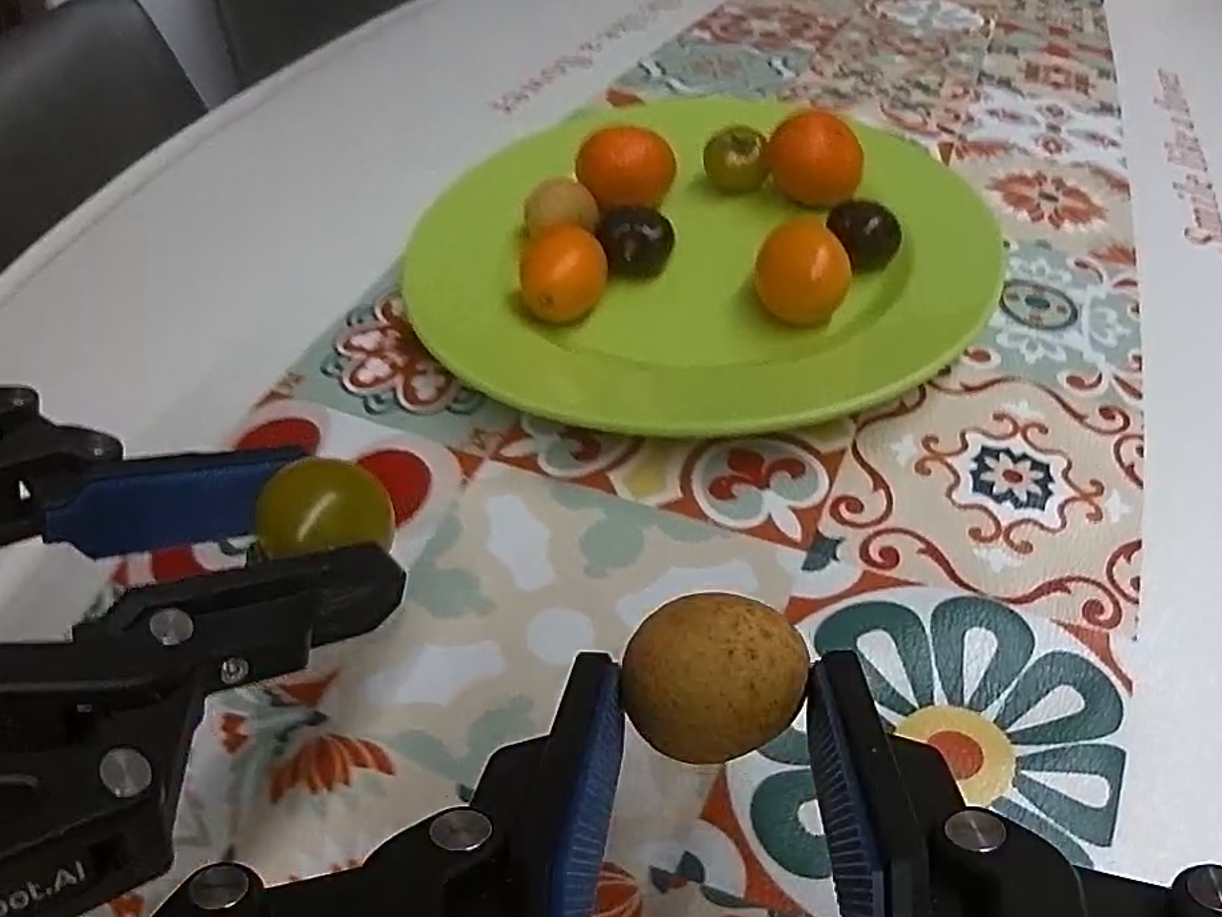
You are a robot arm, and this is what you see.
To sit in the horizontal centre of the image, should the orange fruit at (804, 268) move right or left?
Left
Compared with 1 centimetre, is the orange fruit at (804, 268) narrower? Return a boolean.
False
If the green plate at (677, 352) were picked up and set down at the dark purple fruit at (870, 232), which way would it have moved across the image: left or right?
Right
